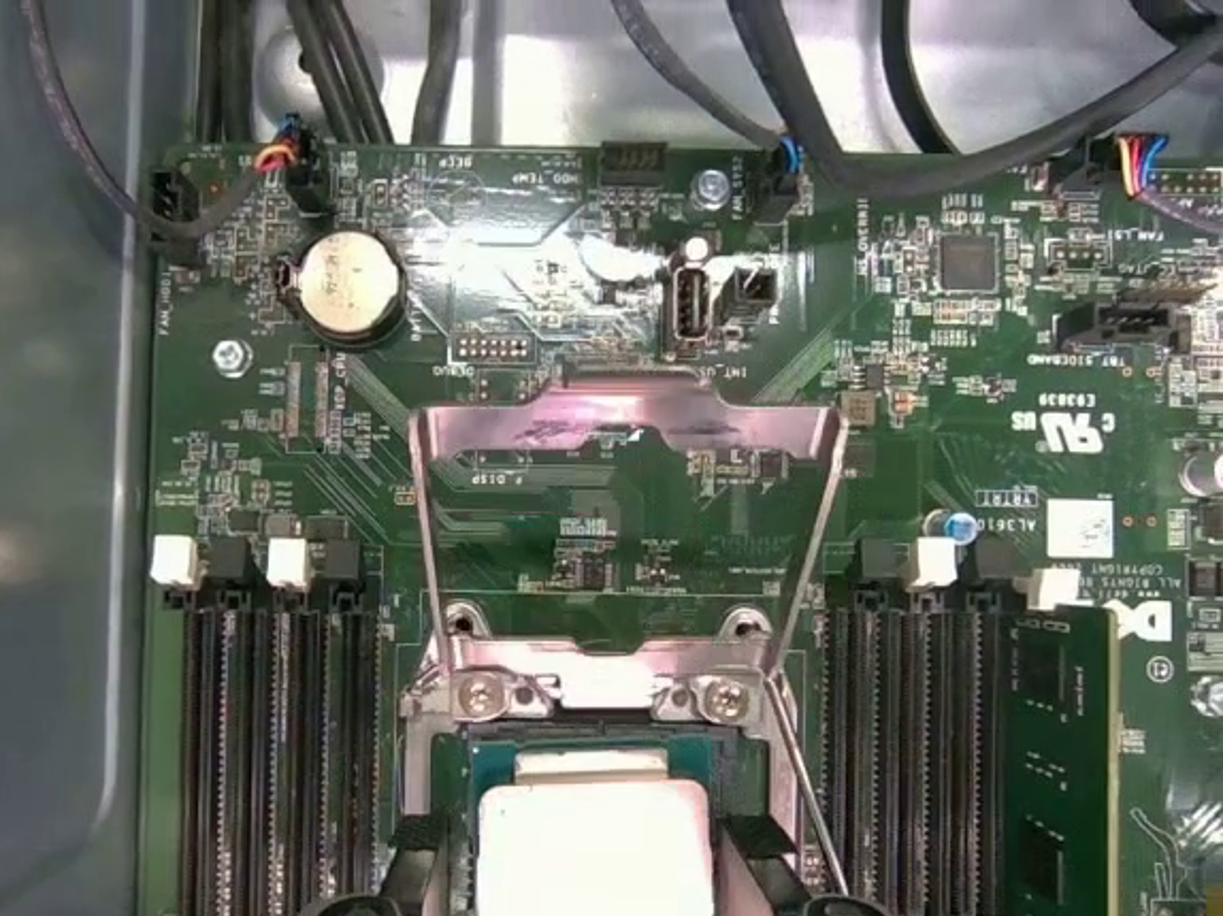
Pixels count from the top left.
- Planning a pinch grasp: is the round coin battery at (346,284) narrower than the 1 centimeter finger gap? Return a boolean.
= False
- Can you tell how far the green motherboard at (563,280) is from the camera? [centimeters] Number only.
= 16.9
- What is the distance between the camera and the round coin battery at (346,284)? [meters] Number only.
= 0.163
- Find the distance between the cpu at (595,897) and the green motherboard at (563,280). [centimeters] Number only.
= 11.7
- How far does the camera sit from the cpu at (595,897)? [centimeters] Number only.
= 14.8
